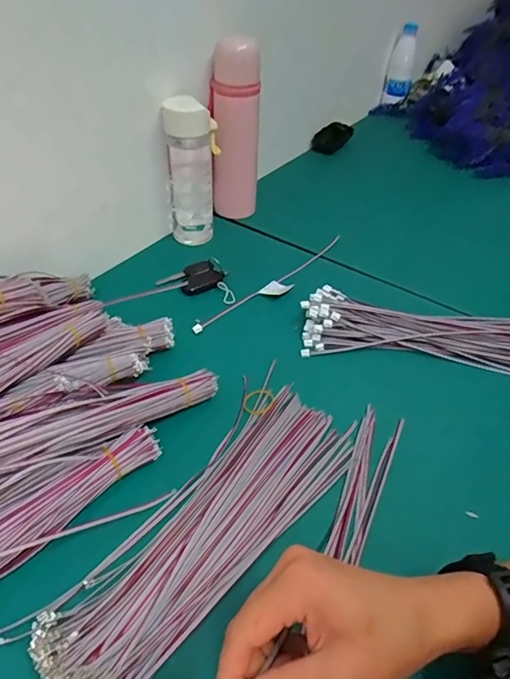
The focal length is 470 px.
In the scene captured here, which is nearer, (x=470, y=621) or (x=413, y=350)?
(x=470, y=621)

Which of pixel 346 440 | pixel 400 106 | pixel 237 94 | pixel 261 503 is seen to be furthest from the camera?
pixel 400 106

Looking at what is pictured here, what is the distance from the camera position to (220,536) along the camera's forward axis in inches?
14.64

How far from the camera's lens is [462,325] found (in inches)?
21.88

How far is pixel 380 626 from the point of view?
245 millimetres

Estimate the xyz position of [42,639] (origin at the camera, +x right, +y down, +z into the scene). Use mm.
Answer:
(-139, 197, 308)

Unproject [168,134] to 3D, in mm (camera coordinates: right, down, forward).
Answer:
(-110, -260, 599)

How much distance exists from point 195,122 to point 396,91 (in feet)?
2.346

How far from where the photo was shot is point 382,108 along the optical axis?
1.114 m

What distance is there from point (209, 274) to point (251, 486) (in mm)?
310

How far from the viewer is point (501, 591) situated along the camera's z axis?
0.275 m

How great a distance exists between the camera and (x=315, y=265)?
25.90 inches

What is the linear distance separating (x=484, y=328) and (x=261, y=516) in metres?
0.352

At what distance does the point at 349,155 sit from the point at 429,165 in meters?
0.231

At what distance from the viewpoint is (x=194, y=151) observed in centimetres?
61.5

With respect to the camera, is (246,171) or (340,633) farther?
(246,171)

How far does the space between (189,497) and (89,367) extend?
5.99 inches

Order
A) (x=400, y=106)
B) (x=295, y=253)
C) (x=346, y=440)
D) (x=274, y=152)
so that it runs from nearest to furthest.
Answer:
(x=346, y=440)
(x=295, y=253)
(x=274, y=152)
(x=400, y=106)

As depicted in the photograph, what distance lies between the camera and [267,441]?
44.7 centimetres

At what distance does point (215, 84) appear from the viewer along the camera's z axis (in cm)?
63.1

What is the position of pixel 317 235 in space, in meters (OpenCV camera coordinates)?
(0.165, -0.274, 1.238)

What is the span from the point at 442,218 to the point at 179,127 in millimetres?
731
